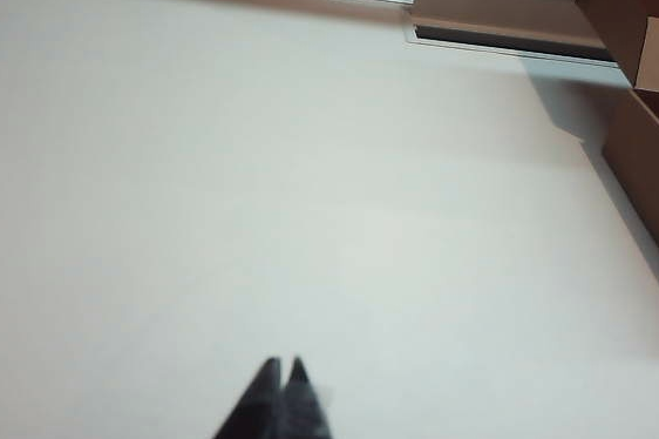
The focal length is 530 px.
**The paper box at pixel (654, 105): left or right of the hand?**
Right

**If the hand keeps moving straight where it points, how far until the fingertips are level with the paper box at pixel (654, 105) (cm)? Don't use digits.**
Thirty-five centimetres

